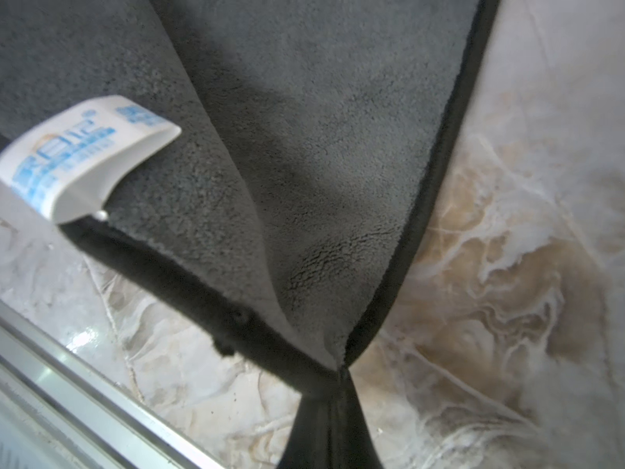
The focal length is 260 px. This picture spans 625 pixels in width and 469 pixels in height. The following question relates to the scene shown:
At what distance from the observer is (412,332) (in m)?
0.117

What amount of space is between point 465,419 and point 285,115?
0.489 feet

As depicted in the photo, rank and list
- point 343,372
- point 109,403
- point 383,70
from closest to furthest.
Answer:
point 343,372
point 383,70
point 109,403

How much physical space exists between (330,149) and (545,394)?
129 millimetres

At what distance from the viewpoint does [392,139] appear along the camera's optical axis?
111 millimetres

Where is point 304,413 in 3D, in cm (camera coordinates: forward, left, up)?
(7.2, 0.2, -4.6)

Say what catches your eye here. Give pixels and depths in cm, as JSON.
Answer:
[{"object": "white label", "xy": [81, 159], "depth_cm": 7.0}]

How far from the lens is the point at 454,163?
107mm

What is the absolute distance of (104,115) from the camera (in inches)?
3.11

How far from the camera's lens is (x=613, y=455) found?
92mm

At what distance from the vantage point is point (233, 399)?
15.4 centimetres

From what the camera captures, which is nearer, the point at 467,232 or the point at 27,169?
the point at 27,169

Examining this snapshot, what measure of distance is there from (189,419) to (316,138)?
0.564 feet

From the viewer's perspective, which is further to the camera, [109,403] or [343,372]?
[109,403]

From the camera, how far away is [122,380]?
0.186 meters

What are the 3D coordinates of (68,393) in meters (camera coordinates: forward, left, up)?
(0.206, 0.178, -0.109)

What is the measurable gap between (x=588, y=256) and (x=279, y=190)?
0.419 feet

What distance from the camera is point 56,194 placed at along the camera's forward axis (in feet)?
0.218
